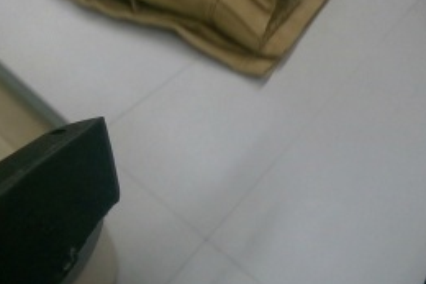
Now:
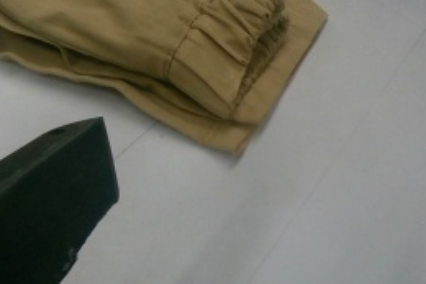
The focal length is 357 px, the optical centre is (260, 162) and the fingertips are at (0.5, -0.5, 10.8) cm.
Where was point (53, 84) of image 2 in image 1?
[124, 26]
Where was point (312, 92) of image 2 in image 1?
[323, 40]
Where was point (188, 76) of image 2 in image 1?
[228, 15]
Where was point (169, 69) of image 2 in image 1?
[214, 10]
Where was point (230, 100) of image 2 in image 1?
[259, 35]
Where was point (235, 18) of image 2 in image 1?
out of view
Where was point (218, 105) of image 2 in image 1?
[250, 38]
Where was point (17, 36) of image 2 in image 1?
out of view
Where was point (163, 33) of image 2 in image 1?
out of view
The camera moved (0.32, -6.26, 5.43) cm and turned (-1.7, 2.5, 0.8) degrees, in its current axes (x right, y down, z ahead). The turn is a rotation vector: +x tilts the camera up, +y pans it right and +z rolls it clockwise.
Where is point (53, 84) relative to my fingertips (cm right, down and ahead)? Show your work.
Same point in image 1: (124, 26)
Lens distortion: small
Corrected for the turn = (124, 26) rotated by (1.7, -2.5, -0.8) degrees = (102, 13)
Parallax in y = 13 − 84 = -71 px
Pixels from centre = 13 − 162 = -149 px
Depth = (focal length × move down − pixels from centre × move ahead) / parallax = (357 × (-6.26) − (-149) × 5.43) / (-71) = (-2234.82 − (-809.07)) / (-71) = -1425.75 / (-71) = 20.1 cm
Right of the camera = (x − centre x) × depth / focal length = (53 − 260) × 20.1 / 357 = -11.7 cm
Down from the camera = (y − centre y) × depth / focal length = (84 − 162) × 20.1 / 357 = -4.4 cm
Offset = (right, down, depth) − fingertips = (-11.7, -4.4, 20.1) − (0.5, -0.5, 10.8) = (-12.2, -3.9, 9.3) cm
Is that point where the fingertips would close? no
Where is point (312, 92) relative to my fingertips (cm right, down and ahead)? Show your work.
Same point in image 1: (323, 40)
Lens distortion: small
Corrected for the turn = (323, 40) rotated by (1.7, -2.5, -0.8) degrees = (306, 28)
Parallax in y = 28 − 92 = -64 px
Pixels from centre = 28 − 162 = -134 px
Depth = (focal length × move down − pixels from centre × move ahead) / parallax = (357 × (-6.26) − (-134) × 5.43) / (-64) = (-2234.82 − (-727.62)) / (-64) = -1507.2 / (-64) = 23.6 cm
Right of the camera = (x − centre x) × depth / focal length = (312 − 260) × 23.6 / 357 = 3.4 cm
Down from the camera = (y − centre y) × depth / focal length = (92 − 162) × 23.6 / 357 = -4.6 cm
Offset = (right, down, depth) − fingertips = (3.4, -4.6, 23.6) − (0.5, -0.5, 10.8) = (2.9, -4.1, 12.8) cm
Is that point where the fingertips would close? no
